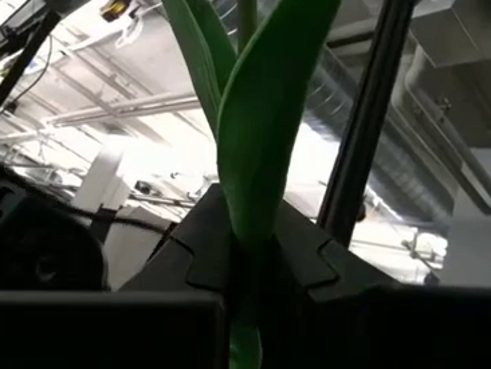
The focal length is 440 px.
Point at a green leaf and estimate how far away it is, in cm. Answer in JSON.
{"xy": [273, 71], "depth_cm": 7.6}
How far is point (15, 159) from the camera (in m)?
5.191
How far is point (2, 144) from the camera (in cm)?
520.1
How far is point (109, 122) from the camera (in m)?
5.328
